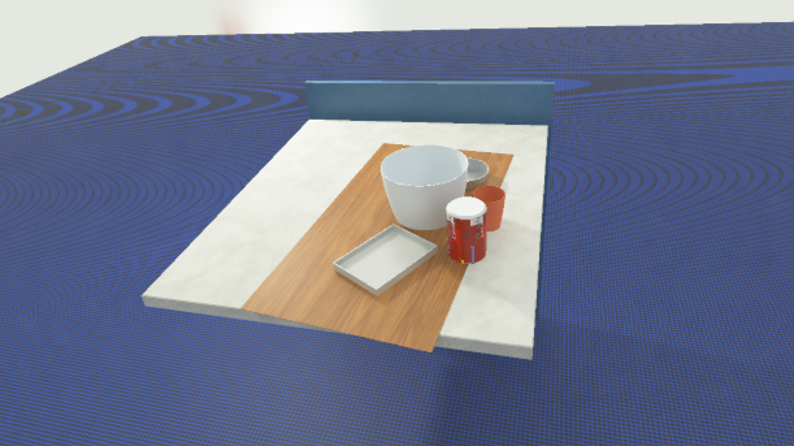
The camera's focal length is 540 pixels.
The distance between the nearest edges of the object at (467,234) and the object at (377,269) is 0.021 m.
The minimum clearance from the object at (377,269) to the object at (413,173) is 0.020 m.
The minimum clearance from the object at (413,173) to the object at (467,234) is 0.048 m.
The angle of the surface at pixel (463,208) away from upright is 89°.
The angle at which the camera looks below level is 34°.
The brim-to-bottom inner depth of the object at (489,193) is 0.075 m.
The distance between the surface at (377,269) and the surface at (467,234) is 0.186 m.
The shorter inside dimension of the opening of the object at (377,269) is 0.119 m.
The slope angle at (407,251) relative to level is 0°.
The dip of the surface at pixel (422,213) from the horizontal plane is 79°.
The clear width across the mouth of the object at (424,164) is 0.182 m.
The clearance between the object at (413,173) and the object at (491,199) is 0.023 m.
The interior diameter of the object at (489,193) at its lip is 0.063 m.
